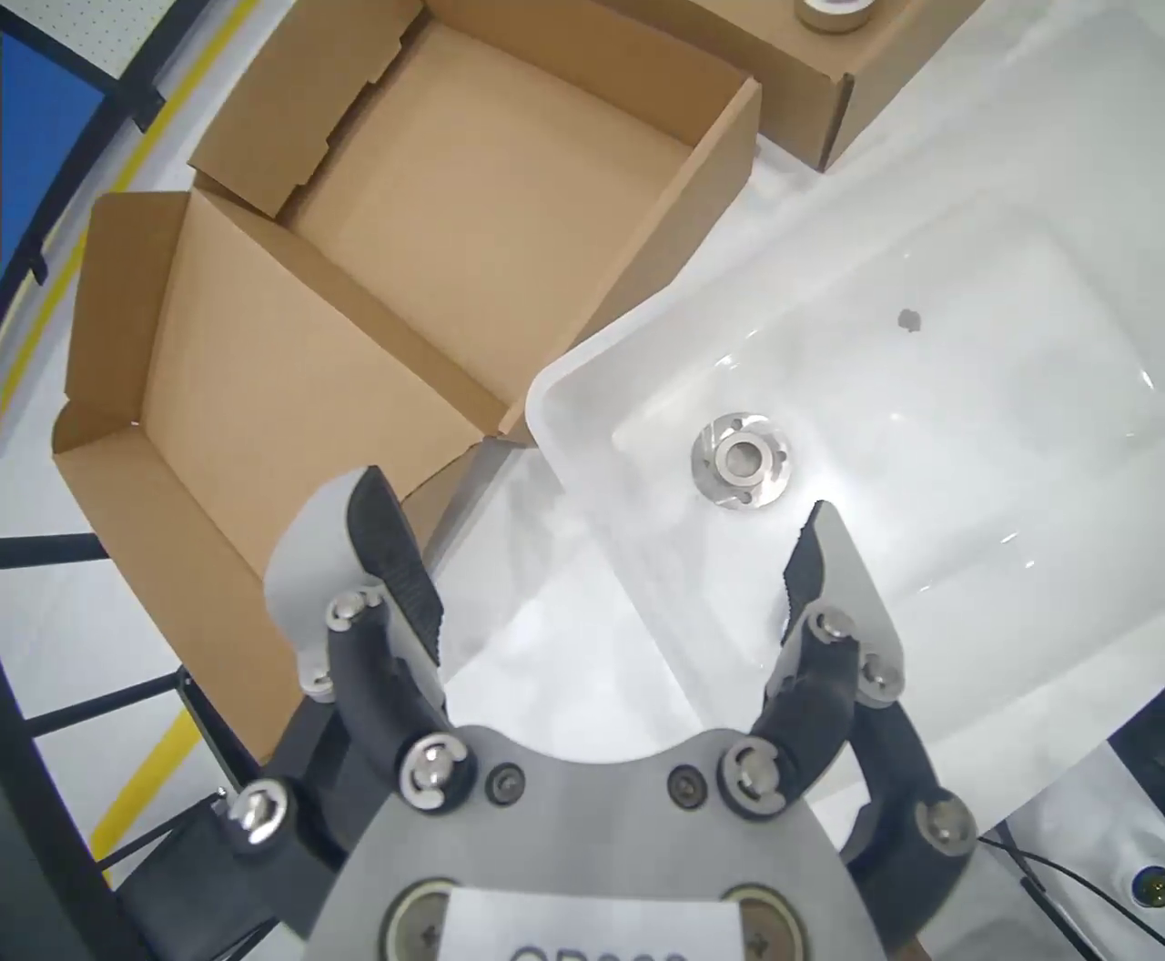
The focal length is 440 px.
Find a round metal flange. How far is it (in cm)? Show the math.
Location: (742, 451)
Edge pixels: (691, 460), (789, 460)
Size in pixels = 789 - 691 = 98 px
True size ~ 5.3 cm
Distance from the camera = focal length * true size / size in pixels = 440 * 5.3 / 98 = 23.8 cm
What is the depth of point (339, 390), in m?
0.249
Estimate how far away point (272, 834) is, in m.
0.063
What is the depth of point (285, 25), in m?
0.242
